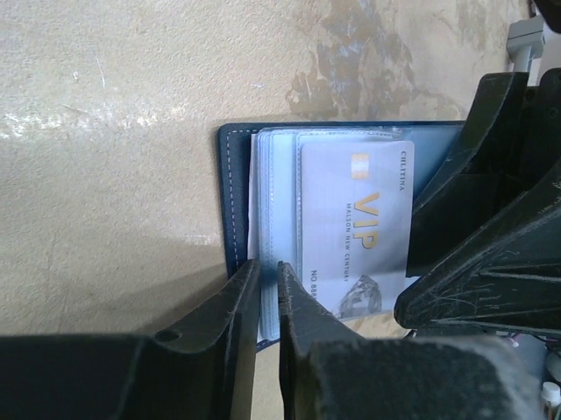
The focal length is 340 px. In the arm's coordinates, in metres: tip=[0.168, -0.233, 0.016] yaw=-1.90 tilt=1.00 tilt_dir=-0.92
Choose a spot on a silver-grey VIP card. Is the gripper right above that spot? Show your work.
Silver-grey VIP card: pixel (357, 184)
Spot straight below the gripper: (266, 269)
Error right in the image: about 0.035 m
Error up in the image: about 0.037 m
Image right, in the arm's axes = (cos(yaw), sin(yaw)) = (cos(-1.90), sin(-1.90)) = (-0.323, -0.946)
Image up, in the arm's axes = (-sin(yaw), cos(yaw)) = (0.946, -0.323)
Move = error right * image right + error up * image up = 0.035 * (-0.323, -0.946) + 0.037 * (0.946, -0.323) = (0.024, -0.045) m
Target = tip + move = (0.168, -0.233) + (0.024, -0.045) = (0.192, -0.278) m
Distance to move = sqrt(0.024^2 + (-0.045)^2) = 0.051 m
Lined up (within 0.02 m)? 0.051 >= 0.02, so no
